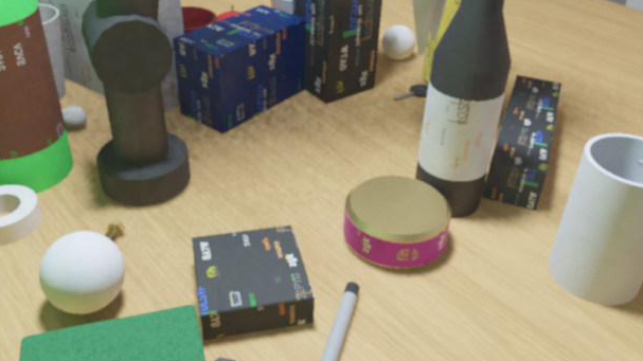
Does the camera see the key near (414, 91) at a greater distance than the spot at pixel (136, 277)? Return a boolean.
true
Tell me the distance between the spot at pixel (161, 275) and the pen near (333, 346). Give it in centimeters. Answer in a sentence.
A string stretched from the spot at pixel (161, 275) to the pen near (333, 346) would measure 14.8 cm.
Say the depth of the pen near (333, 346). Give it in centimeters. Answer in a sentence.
In this image, the depth of the pen near (333, 346) is roughly 42.0 cm.
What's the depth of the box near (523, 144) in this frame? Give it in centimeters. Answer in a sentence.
The camera's distance to the box near (523, 144) comes out to 57.8 cm.
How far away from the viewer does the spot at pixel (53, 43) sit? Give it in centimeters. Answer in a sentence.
From the viewpoint of this photo, the spot at pixel (53, 43) is 65.5 cm away.
